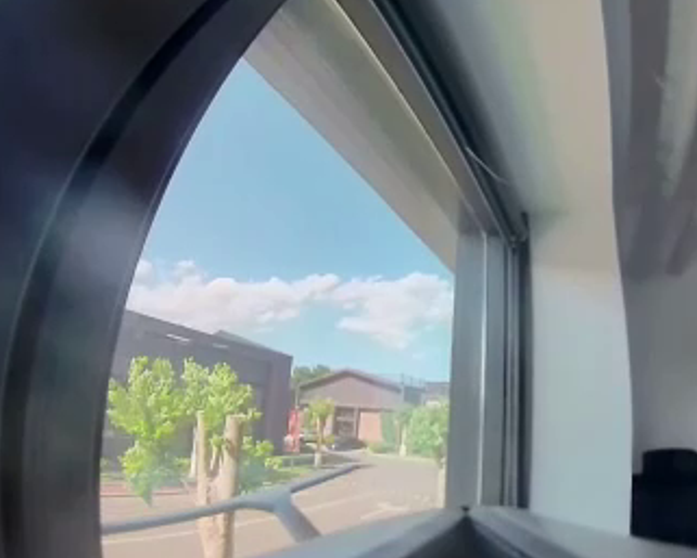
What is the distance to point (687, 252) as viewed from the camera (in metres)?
0.98

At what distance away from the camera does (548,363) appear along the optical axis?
2.216 ft

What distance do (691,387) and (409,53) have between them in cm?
164.8

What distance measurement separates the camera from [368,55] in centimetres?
48.7

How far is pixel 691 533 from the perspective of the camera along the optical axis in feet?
1.72

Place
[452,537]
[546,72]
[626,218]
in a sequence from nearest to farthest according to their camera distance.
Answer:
[452,537] → [546,72] → [626,218]

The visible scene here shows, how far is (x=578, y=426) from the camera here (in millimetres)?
567

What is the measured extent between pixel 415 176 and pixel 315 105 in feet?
0.89

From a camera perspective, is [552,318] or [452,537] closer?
[452,537]

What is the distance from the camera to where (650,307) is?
1140 millimetres

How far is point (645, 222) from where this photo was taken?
0.95 m

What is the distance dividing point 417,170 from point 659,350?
1397 millimetres

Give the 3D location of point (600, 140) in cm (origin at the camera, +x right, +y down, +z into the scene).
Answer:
(50.9, -33.2, 56.5)

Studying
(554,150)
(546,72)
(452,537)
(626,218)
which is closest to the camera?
(452,537)

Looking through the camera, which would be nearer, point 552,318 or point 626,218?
point 552,318

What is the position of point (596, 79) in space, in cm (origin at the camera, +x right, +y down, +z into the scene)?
(40.8, -39.4, 45.9)

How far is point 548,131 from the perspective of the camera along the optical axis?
604mm

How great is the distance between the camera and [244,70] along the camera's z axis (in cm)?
44.9

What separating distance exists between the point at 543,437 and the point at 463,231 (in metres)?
0.59

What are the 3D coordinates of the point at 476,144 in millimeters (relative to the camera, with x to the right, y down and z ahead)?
(220, -257, 571)

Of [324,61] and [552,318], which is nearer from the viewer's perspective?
[324,61]

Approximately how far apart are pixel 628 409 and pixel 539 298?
36.1 cm

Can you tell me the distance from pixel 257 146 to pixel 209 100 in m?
0.26
